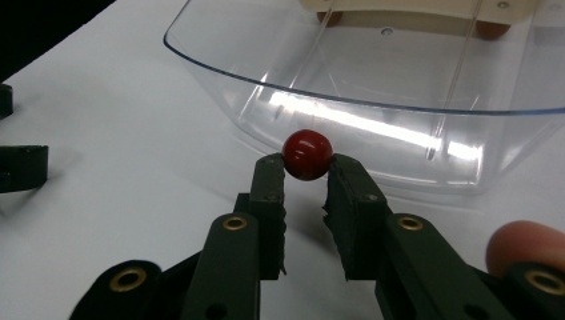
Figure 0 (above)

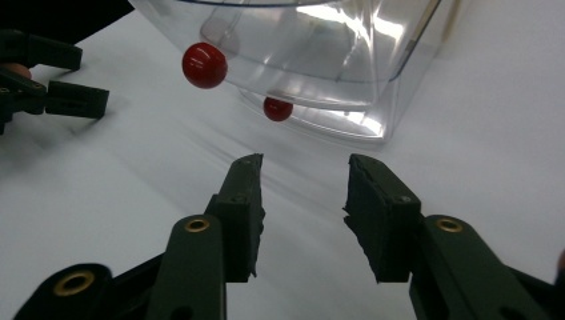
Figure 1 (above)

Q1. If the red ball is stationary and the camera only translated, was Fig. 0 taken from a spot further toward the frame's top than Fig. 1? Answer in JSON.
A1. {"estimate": "yes"}

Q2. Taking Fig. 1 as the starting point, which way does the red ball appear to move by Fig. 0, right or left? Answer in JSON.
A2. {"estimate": "right"}

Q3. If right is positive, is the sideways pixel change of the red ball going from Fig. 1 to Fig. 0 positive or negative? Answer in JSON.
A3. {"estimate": "positive"}

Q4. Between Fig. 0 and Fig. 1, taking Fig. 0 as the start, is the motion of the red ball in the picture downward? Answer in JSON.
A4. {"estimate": "no"}

